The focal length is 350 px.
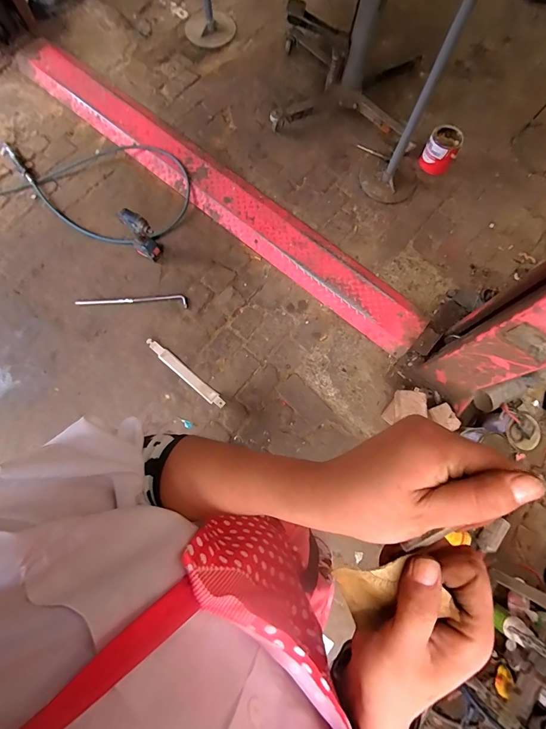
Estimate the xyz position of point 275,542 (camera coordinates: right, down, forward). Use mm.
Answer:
(3, 185, 365)

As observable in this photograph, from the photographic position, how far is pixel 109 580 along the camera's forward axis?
0.20 metres

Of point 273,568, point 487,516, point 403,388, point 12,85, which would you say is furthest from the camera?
point 12,85

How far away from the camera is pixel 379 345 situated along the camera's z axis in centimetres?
156.3

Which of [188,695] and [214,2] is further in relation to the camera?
[214,2]

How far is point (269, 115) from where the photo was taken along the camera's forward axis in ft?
5.97

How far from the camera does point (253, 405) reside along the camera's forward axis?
152.0 centimetres

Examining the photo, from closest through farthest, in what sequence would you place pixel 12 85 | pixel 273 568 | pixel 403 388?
pixel 273 568
pixel 403 388
pixel 12 85

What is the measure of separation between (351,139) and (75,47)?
161.0 cm

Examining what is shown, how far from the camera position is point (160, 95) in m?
1.88

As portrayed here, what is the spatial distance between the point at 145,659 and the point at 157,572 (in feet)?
0.14

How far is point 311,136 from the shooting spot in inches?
72.09

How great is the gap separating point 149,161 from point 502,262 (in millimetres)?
1802

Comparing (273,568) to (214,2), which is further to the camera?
(214,2)

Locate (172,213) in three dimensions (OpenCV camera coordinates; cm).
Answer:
(-48.6, -73.1, 170.0)

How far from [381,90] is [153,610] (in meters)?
2.40

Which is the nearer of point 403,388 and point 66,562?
point 66,562

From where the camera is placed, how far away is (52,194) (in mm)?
1698

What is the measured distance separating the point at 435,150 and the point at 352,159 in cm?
39.6

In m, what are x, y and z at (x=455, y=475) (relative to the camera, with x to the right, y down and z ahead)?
(0.096, 0.058, 0.185)

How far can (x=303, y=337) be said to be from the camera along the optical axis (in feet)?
5.25

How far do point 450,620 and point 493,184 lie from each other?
212.1 cm

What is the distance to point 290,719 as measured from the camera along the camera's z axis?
0.729 feet
